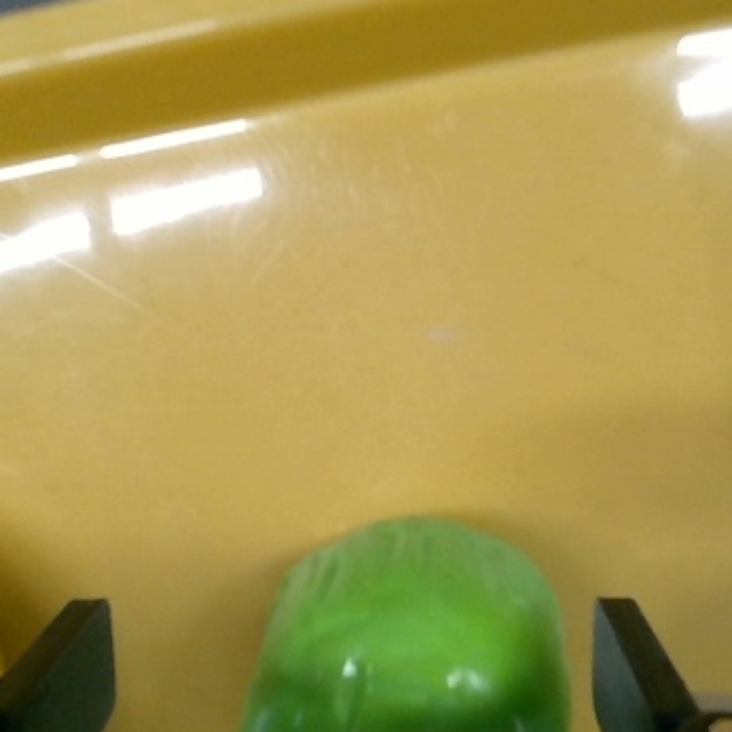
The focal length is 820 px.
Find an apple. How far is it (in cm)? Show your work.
Pixel: (407, 686)
Opposite edges: (254, 681), (565, 681)
Size in pixels = 565 - 254 = 311 px
True size ~ 6.0 cm
Depth = focal length * true size / size in pixels = 820 * 6.0 / 311 = 15.8 cm
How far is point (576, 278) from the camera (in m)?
0.20
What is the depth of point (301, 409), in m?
0.21
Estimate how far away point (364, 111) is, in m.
0.21
